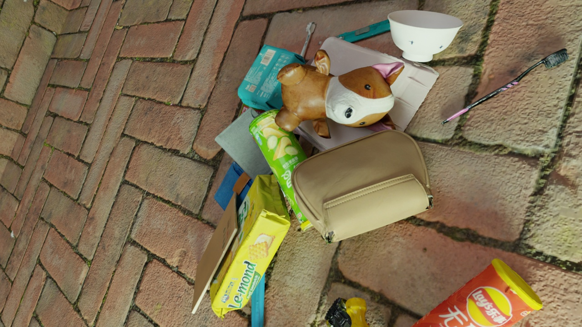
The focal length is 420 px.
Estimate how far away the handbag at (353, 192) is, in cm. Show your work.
Edge pixels: (299, 208), (425, 163)
Physical size parallel to the image plane ≈ 20.6 cm
Size in pixels = √((425 - 299)² + (208 - 163)²) = 134 px
Distance from the camera = focal length × physical size / size in pixels = 420 × 20.6 / 134 = 64.6 cm
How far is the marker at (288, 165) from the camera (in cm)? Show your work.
Edge pixels: (286, 133), (294, 199)
Physical size parallel to the image plane ≈ 13.2 cm
Size in pixels = √((294 - 286)² + (199 - 133)²) = 66 px
Distance from the camera = focal length × physical size / size in pixels = 420 × 13.2 / 66 = 84.0 cm
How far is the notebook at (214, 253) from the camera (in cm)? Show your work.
Edge pixels: (235, 193), (192, 313)
Physical size parallel to the image plane ≈ 25.5 cm
Size in pixels = √((235 - 192)² + (313 - 193)²) = 127 px
Distance from the camera = focal length × physical size / size in pixels = 420 × 25.5 / 127 = 84.3 cm
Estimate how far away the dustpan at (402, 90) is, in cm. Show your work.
Edge pixels: (320, 48), (434, 84)
Physical size parallel to the image plane ≈ 22.7 cm
Size in pixels = √((434 - 320)² + (84 - 48)²) = 120 px
Distance from the camera = focal length × physical size / size in pixels = 420 × 22.7 / 120 = 79.5 cm
